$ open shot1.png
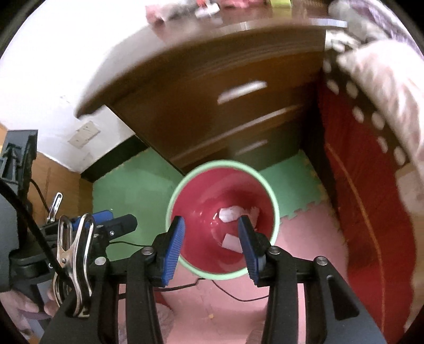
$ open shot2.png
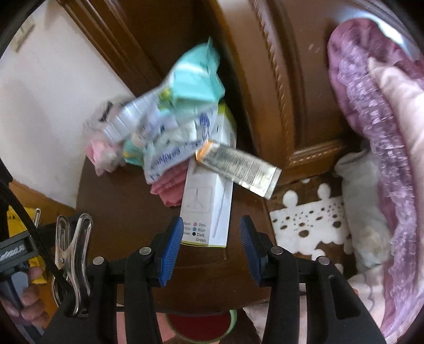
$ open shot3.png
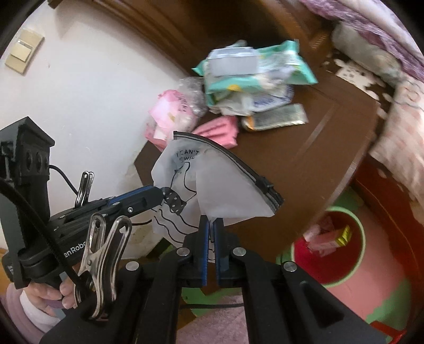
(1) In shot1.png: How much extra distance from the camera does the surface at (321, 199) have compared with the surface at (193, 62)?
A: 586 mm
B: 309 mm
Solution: B: 309 mm
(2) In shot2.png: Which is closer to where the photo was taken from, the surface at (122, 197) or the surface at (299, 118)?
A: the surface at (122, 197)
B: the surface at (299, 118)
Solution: B: the surface at (299, 118)
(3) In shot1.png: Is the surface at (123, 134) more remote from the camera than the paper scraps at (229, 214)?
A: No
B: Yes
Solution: B: Yes
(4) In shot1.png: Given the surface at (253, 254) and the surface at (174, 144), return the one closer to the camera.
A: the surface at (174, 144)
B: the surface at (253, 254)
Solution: B: the surface at (253, 254)
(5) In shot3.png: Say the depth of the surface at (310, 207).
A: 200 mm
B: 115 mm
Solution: A: 200 mm
